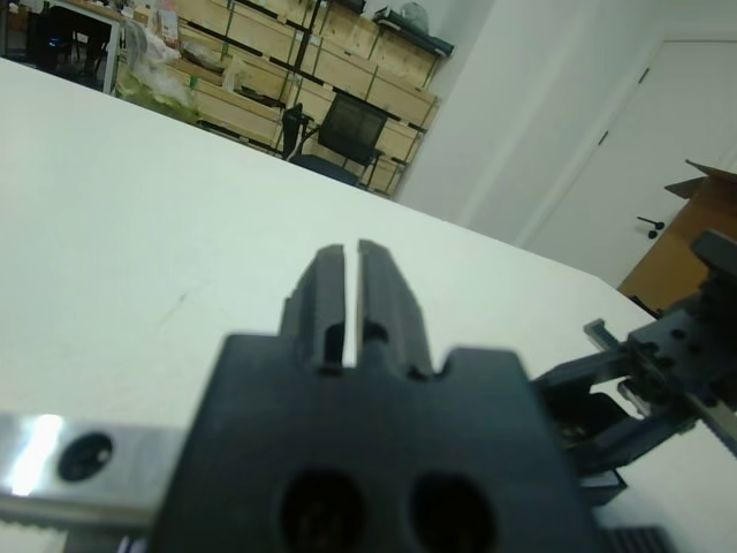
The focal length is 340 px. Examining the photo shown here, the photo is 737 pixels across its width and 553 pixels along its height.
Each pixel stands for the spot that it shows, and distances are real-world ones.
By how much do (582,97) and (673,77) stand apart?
525 mm

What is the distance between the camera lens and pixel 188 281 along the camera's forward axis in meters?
0.23

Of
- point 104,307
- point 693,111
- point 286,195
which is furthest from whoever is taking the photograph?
point 693,111

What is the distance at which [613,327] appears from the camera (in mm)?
529

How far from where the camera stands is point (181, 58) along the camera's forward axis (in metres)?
2.34

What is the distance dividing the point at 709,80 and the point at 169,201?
2.96 metres

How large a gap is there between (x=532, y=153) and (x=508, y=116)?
0.35 meters

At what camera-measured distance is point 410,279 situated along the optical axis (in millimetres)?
382

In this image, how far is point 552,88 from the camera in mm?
2433

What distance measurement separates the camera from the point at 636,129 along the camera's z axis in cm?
227.0

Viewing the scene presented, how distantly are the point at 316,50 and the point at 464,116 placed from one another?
1195mm

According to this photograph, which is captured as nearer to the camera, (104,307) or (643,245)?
(104,307)

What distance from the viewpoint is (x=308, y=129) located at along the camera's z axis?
231.9 centimetres

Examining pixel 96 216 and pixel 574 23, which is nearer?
pixel 96 216

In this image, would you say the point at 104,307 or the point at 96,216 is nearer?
the point at 104,307

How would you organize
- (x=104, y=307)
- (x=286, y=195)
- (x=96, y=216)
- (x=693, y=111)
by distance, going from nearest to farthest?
(x=104, y=307) → (x=96, y=216) → (x=286, y=195) → (x=693, y=111)

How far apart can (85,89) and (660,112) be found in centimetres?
301.1

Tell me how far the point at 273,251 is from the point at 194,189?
0.13 meters

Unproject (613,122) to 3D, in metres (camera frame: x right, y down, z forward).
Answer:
(1.946, -1.144, 2.468)

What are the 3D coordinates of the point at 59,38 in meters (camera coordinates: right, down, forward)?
(-2.316, -1.922, 2.625)

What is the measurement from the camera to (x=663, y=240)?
173.9cm

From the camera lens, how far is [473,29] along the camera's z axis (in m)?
2.35

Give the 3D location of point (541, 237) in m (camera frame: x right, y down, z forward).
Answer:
(1.586, -0.331, 2.785)
